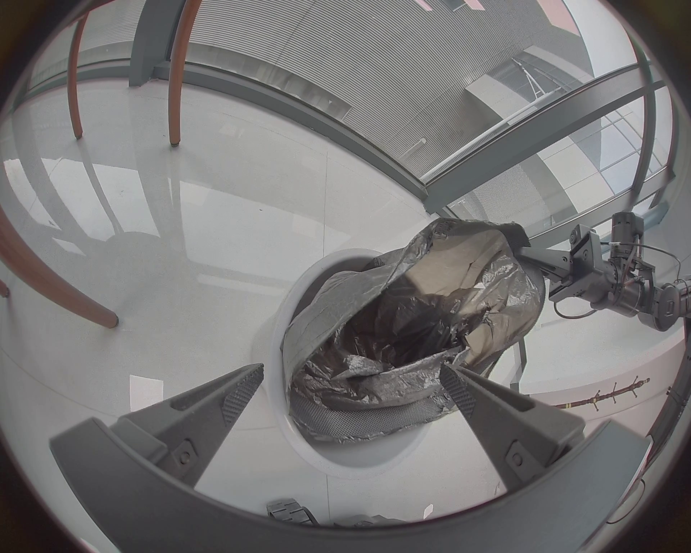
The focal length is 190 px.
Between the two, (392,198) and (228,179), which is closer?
(228,179)

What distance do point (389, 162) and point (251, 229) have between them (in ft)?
2.366

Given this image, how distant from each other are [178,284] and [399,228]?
0.702 metres

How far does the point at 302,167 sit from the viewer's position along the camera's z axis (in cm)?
47.4

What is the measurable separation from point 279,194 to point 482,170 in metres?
0.767

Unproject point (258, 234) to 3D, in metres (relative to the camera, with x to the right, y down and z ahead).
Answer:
(-0.175, -0.085, 0.350)

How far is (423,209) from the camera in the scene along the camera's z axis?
91.4 centimetres

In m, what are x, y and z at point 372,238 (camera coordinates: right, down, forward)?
(0.083, -0.119, 0.577)

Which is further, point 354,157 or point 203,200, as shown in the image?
point 354,157

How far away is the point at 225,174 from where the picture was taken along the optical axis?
33.0 centimetres

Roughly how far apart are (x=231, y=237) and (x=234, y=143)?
267 mm

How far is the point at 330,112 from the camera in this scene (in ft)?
1.877

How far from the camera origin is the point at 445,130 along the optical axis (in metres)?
0.620

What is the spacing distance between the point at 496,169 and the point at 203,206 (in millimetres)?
951

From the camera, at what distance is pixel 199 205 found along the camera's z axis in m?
0.285

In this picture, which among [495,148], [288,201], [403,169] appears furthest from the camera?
[403,169]

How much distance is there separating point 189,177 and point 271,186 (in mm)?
184

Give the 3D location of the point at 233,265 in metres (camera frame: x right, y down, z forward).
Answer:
(-0.202, -0.020, 0.305)

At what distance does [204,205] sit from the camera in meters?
0.291

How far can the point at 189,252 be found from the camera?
0.853 ft

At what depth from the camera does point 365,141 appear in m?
0.703

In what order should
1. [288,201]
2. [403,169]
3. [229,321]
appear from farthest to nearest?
1. [403,169]
2. [288,201]
3. [229,321]

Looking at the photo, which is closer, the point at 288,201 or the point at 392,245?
the point at 288,201
